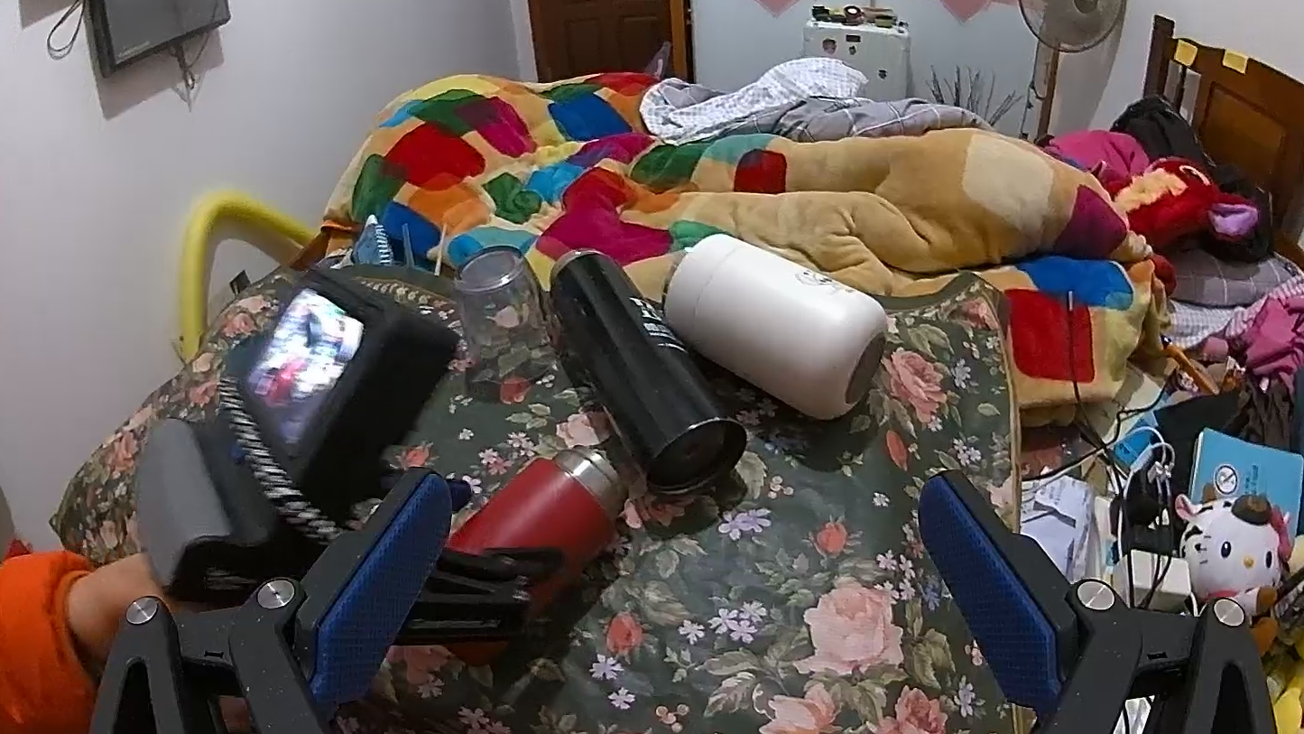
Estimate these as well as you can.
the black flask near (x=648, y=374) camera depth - 32.0 cm
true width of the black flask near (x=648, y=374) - 6.1 cm
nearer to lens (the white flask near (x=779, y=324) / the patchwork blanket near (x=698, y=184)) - the white flask
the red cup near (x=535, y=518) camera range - 25.3 cm
